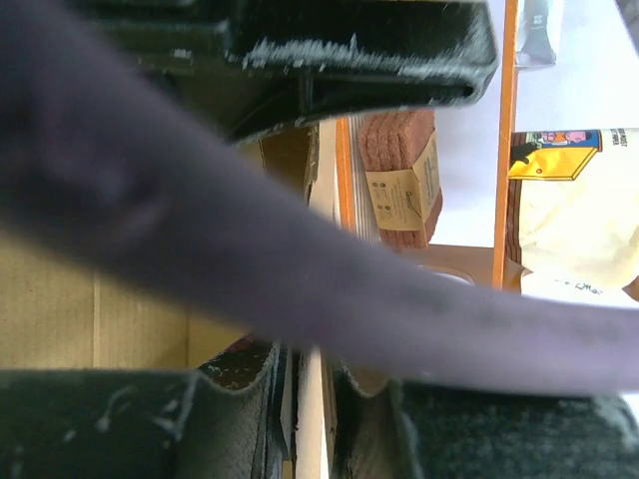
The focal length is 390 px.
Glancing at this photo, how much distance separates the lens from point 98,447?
30 millimetres

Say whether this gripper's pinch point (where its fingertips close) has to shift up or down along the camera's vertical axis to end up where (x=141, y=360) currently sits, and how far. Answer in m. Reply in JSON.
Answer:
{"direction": "down", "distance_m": 0.035}

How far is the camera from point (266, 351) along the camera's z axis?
8.7cm

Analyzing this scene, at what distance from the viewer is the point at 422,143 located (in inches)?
16.04

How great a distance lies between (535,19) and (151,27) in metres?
0.396

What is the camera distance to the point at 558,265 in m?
0.377

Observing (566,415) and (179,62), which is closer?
(566,415)

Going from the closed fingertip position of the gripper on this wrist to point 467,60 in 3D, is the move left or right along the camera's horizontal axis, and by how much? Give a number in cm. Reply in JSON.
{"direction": "right", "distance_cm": 3.3}

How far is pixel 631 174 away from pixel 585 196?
3.5 centimetres

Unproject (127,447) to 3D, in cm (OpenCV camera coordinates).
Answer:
(-1.5, 1.6, 3.0)

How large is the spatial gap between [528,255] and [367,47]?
378 mm

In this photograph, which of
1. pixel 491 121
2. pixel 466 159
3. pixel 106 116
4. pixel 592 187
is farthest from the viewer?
pixel 466 159

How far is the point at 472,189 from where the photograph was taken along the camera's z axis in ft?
1.922

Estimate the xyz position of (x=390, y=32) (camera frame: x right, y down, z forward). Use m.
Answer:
(0.014, -0.042, 0.077)

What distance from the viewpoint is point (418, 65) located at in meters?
0.076

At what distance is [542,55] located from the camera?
0.357m

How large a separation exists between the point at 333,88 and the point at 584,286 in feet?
1.282

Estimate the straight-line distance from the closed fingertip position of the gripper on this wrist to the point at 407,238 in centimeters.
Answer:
31.2

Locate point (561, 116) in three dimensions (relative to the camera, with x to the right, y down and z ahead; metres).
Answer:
(0.314, -0.164, 0.501)

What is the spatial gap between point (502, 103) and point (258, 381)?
33.0 cm

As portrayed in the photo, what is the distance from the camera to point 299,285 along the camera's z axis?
0.078 meters

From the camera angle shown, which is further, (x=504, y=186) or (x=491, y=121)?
(x=491, y=121)

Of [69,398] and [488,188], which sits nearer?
[69,398]

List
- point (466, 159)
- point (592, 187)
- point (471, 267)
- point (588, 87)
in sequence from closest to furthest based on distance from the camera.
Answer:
point (592, 187)
point (471, 267)
point (588, 87)
point (466, 159)

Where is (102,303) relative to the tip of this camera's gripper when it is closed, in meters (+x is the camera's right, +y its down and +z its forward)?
(-0.090, 0.006, 0.018)

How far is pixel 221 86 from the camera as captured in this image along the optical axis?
10.2 centimetres

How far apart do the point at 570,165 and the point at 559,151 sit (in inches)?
0.62
